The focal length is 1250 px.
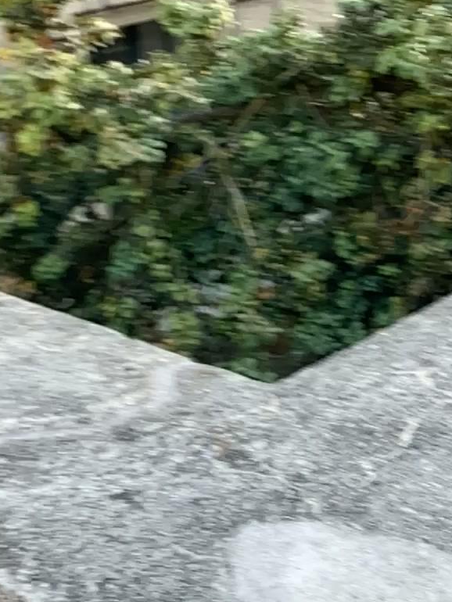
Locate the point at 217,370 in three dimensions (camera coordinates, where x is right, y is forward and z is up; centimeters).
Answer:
(-1, 135, -8)

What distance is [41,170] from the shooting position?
2825 millimetres

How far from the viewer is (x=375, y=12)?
8.96ft

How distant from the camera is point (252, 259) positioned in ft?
9.25

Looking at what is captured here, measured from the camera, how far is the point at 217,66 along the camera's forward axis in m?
3.00

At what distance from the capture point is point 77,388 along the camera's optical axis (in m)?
1.27

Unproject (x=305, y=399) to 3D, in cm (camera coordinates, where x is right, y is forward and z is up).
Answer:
(8, 121, -10)

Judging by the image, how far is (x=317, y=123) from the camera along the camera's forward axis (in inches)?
117

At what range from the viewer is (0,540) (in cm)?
105

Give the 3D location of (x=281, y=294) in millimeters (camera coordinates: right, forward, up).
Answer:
(127, 2831, 15)

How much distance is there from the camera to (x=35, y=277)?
2804 millimetres

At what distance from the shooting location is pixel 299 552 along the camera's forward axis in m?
0.96
